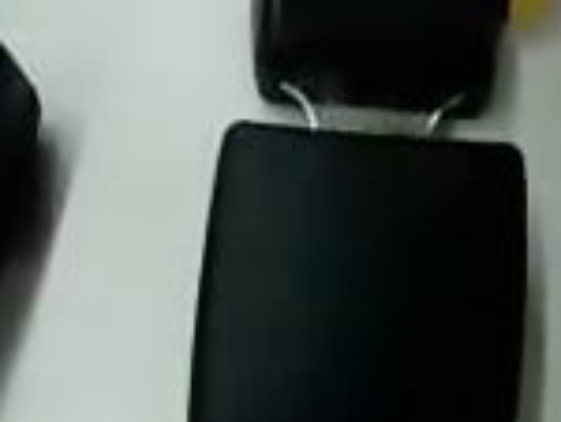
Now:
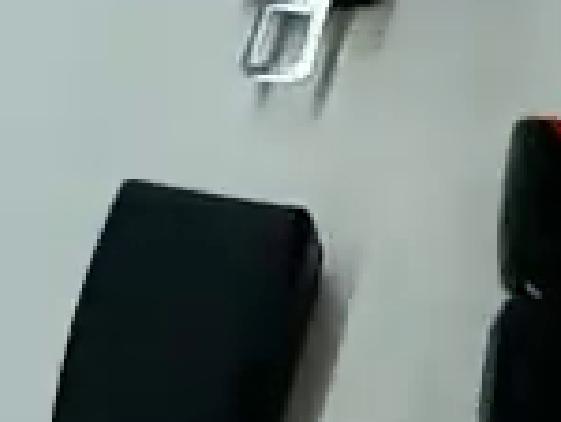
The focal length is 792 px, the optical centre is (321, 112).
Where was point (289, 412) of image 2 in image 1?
[4, 294]
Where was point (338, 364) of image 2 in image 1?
[60, 233]
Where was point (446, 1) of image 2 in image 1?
out of view
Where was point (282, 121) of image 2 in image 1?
out of view
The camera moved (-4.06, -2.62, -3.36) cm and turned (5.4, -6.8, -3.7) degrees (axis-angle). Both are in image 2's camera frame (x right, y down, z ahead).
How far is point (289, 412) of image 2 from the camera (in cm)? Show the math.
Match in image 1: (4, 294)
Lens distortion: too large to triangulate
Depth ≈ 18.2 cm
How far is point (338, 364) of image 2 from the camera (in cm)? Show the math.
Match in image 1: (60, 233)
Lens distortion: too large to triangulate
Depth ≈ 18.9 cm
